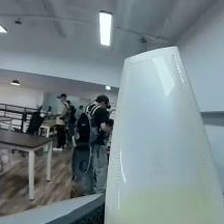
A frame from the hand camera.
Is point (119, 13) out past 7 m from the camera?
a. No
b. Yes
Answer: a.
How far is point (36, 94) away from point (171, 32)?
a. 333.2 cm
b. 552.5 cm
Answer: b.
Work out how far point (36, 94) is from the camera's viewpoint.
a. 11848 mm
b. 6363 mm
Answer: b.
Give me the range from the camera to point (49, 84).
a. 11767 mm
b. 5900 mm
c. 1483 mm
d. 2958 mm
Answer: b.
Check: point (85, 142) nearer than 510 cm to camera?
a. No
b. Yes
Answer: b.
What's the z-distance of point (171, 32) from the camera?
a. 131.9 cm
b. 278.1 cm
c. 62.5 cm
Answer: b.
